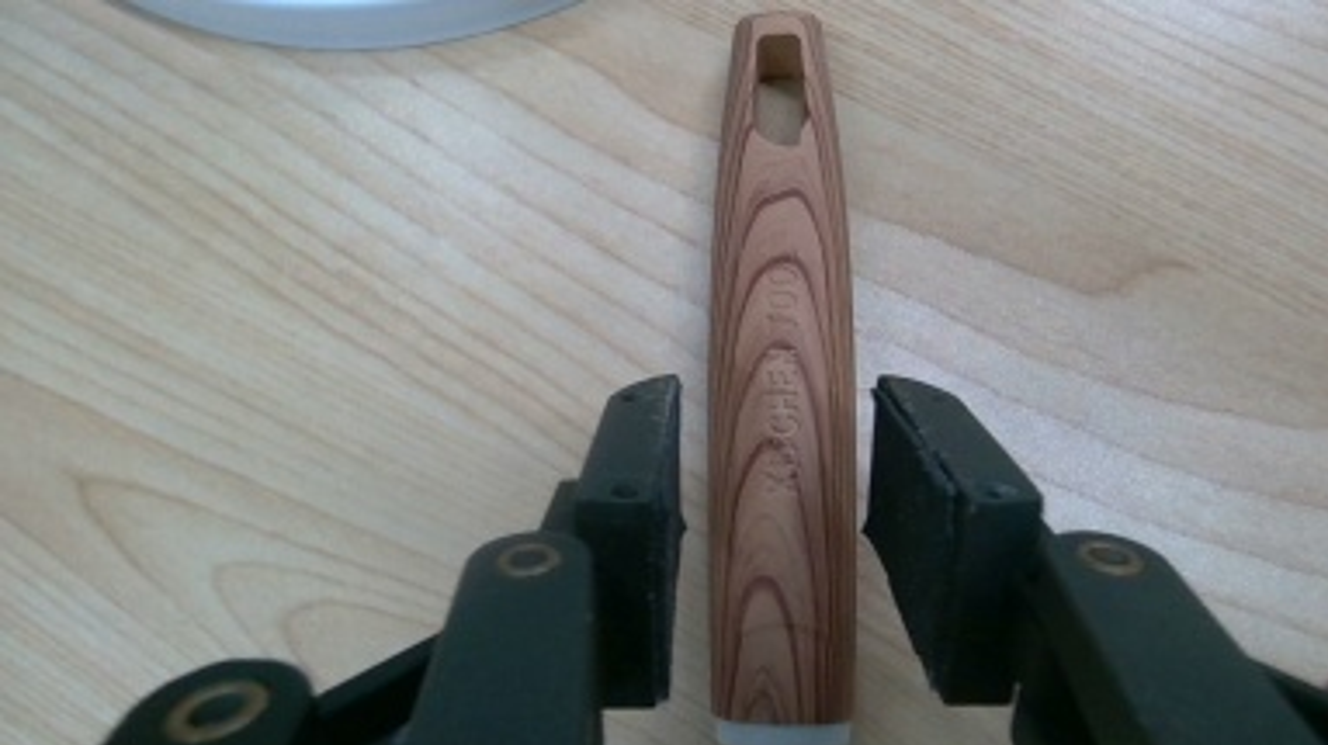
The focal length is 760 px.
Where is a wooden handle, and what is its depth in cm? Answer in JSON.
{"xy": [781, 441], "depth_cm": 9.3}
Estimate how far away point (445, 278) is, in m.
0.138
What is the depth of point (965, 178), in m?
0.138
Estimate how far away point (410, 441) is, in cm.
13.3
